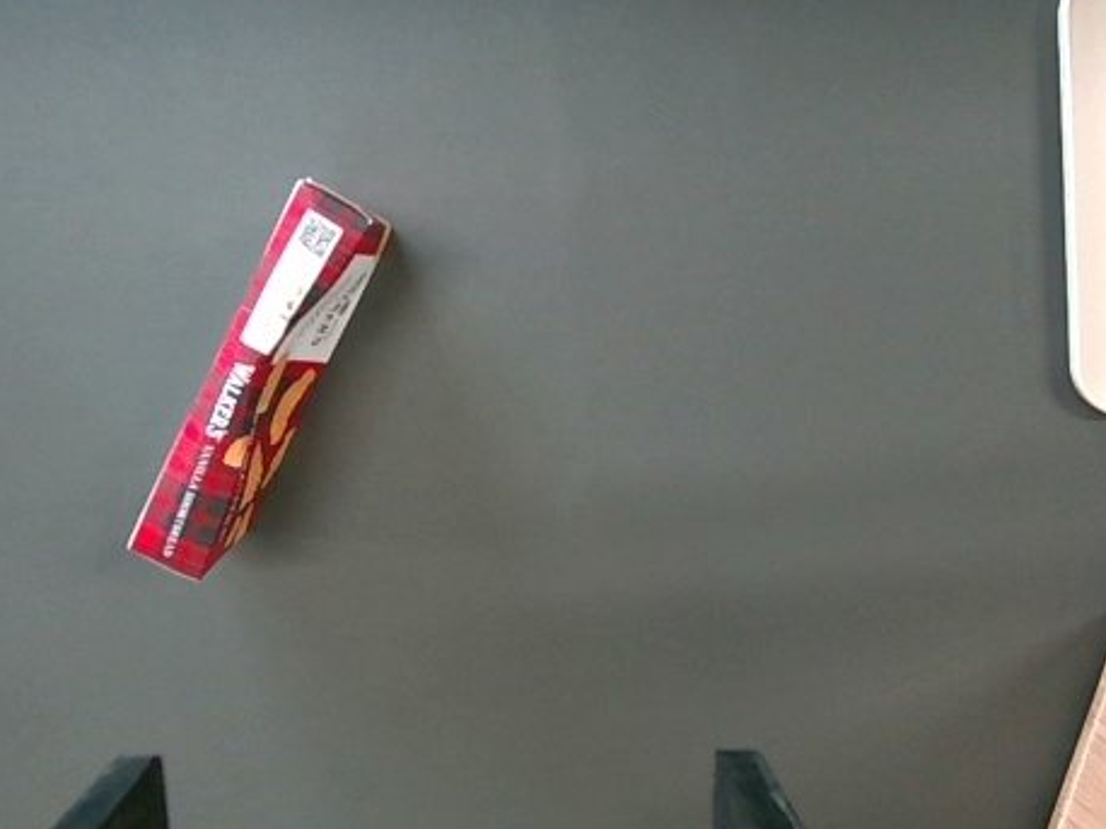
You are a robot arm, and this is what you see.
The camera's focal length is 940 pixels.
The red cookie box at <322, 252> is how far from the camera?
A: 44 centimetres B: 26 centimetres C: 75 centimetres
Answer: A
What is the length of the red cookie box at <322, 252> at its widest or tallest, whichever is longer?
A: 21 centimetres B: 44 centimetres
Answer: A
